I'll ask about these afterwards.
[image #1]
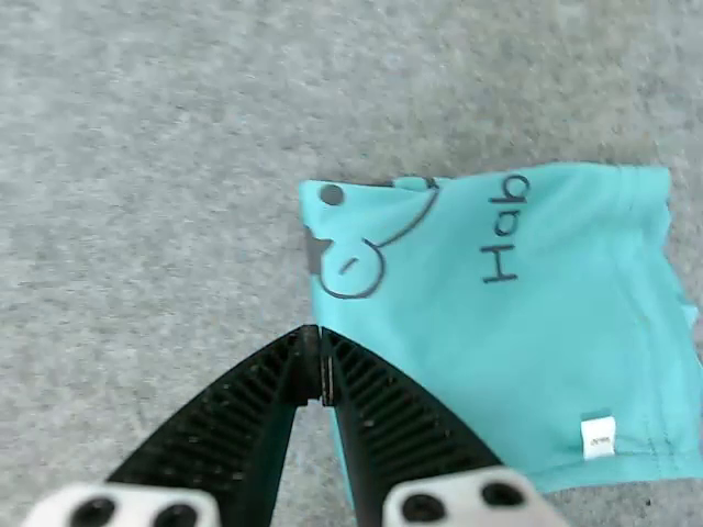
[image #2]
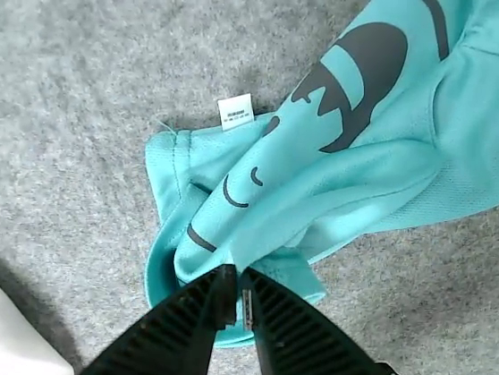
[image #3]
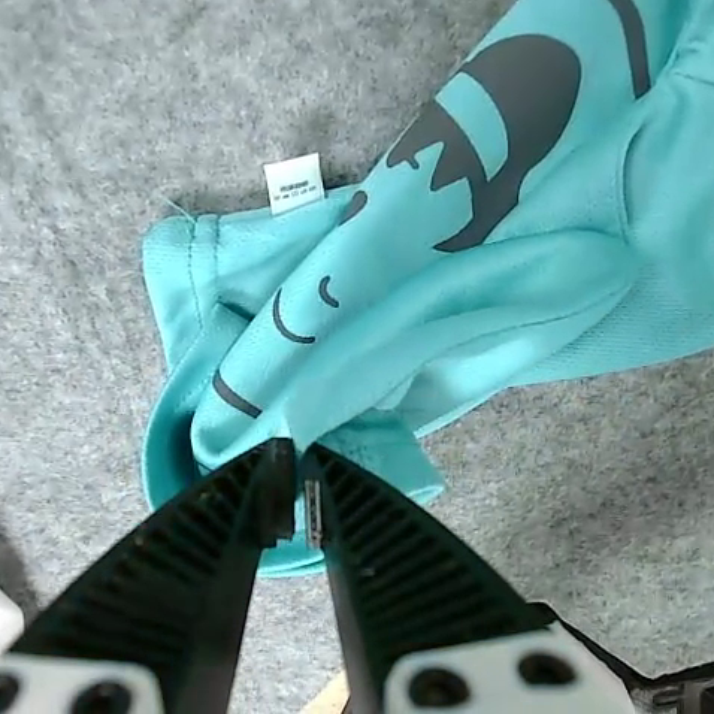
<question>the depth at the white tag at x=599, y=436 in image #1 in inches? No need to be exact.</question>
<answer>Around 8 in.</answer>
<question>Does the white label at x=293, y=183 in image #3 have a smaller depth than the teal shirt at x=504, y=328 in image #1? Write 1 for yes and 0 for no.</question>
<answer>1</answer>
